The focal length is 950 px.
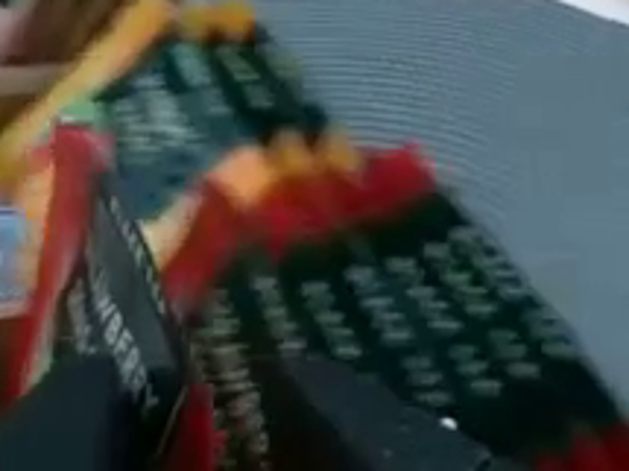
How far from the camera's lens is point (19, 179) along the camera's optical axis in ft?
0.59

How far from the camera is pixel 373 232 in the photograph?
0.13m

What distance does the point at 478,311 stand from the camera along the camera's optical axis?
120 mm

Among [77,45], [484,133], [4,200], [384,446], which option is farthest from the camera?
[484,133]

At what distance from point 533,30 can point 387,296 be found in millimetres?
268

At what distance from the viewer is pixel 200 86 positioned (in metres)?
0.17

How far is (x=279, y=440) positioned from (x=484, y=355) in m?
0.03

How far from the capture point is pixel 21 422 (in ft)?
0.26

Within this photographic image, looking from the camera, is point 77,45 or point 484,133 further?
point 484,133

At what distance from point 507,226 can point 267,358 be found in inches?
6.91

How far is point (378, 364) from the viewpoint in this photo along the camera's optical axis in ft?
0.37

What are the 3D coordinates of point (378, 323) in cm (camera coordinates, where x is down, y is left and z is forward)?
(1.0, -0.7, 11.6)

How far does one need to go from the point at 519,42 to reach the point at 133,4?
0.19 m

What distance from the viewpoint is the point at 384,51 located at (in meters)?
0.34

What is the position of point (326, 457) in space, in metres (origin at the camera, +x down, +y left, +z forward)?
(0.020, -0.001, 0.088)

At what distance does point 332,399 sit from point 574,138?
0.778 feet

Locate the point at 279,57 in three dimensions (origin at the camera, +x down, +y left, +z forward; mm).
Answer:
(-35, 7, 189)

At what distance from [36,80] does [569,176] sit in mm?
162

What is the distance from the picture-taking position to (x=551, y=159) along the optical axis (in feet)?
0.99

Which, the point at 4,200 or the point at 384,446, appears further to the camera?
the point at 4,200

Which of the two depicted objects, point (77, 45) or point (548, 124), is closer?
point (77, 45)

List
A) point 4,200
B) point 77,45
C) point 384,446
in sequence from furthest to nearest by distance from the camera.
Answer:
1. point 77,45
2. point 4,200
3. point 384,446

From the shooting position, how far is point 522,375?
114 millimetres
